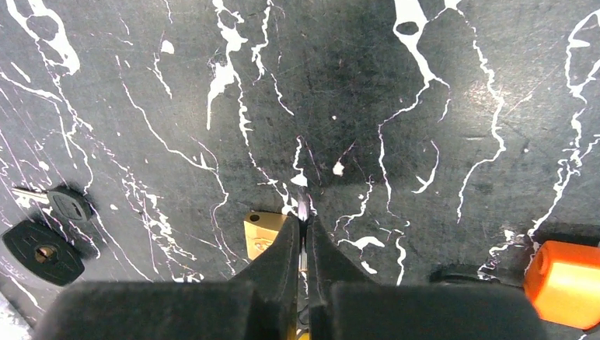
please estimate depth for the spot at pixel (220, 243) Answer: ~21.2 cm
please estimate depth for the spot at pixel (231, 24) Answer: ~13.1 cm
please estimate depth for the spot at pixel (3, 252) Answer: ~24.1 cm
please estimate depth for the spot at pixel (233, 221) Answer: ~19.6 cm
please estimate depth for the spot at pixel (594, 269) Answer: ~12.9 cm
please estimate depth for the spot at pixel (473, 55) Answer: ~11.4 cm
